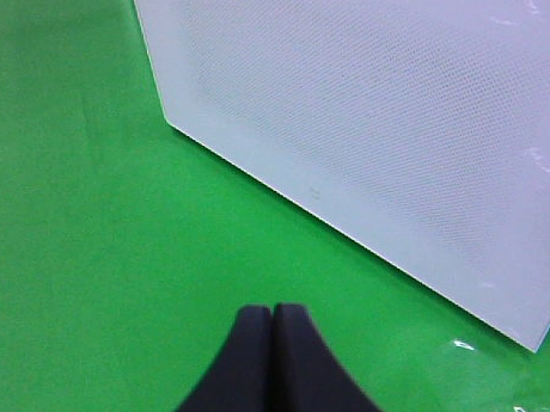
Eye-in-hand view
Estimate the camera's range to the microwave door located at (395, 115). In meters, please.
0.321 meters.
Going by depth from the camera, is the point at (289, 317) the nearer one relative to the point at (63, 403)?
Yes.
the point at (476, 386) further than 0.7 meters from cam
No.
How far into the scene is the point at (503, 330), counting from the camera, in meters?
0.368 meters.
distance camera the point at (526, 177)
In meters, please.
0.283 meters.
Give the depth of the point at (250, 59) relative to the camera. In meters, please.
0.382 meters.
